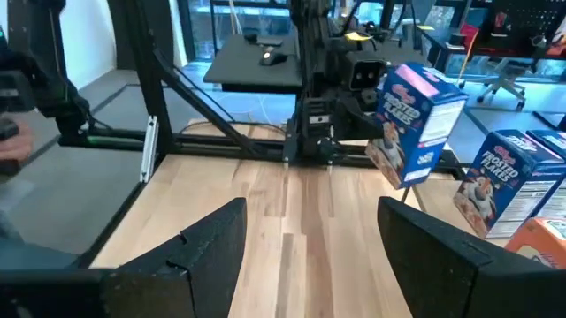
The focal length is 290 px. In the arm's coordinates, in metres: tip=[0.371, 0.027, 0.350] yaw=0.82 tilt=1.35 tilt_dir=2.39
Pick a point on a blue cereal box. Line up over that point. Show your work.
Blue cereal box: pixel (516, 171)
Where the gripper would land: below the picture
Error right in the picture ~ 0.245 m
Error up in the picture ~ 0.177 m
Picture right, in the arm's axes = (cos(yaw), sin(yaw)) = (cos(0.82), sin(0.82)) = (0.682, 0.731)
Picture up, in the arm's axes = (-sin(yaw), cos(yaw)) = (-0.731, 0.682)
Move = error right * picture right + error up * picture up = 0.245 * (0.682, 0.731) + 0.177 * (-0.731, 0.682) = (0.038, 0.300) m
Target = tip + move = (0.371, 0.027) + (0.038, 0.300) = (0.409, 0.327) m
Length of the move = sqrt(0.038**2 + 0.300**2) = 0.302 m
Lined up to begin with (within 0.02 m)? 0.302 >= 0.02, so no
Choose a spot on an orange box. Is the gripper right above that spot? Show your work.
Orange box: pixel (537, 242)
Where the gripper would land: below the picture
Error right in the picture ~ 0.196 m
Error up in the picture ~ 0.077 m
Picture right, in the arm's axes = (cos(yaw), sin(yaw)) = (cos(0.82), sin(0.82)) = (0.682, 0.731)
Picture up, in the arm's axes = (-sin(yaw), cos(yaw)) = (-0.731, 0.682)
Move = error right * picture right + error up * picture up = 0.196 * (0.682, 0.731) + 0.077 * (-0.731, 0.682) = (0.077, 0.196) m
Target = tip + move = (0.371, 0.027) + (0.077, 0.196) = (0.448, 0.223) m
Length of the move = sqrt(0.077**2 + 0.196**2) = 0.211 m
Lined up (within 0.02 m)? 0.211 >= 0.02, so no
